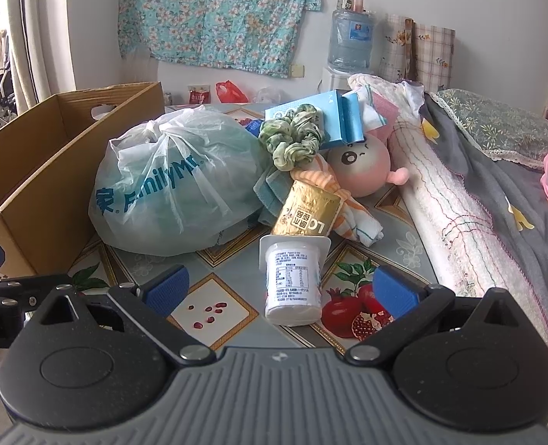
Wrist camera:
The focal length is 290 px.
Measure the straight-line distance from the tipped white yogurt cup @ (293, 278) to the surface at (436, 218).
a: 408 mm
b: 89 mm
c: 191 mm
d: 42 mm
c
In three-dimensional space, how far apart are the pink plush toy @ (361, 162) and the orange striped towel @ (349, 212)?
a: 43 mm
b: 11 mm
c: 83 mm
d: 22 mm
c
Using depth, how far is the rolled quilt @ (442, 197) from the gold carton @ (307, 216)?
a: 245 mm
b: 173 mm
b
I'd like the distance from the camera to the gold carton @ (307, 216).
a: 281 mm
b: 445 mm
a
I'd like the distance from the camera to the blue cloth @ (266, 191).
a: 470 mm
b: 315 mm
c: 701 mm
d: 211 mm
b
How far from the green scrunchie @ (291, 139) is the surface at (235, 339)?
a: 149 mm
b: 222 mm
b
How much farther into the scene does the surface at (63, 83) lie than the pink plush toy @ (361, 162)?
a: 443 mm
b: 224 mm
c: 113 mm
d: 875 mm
d
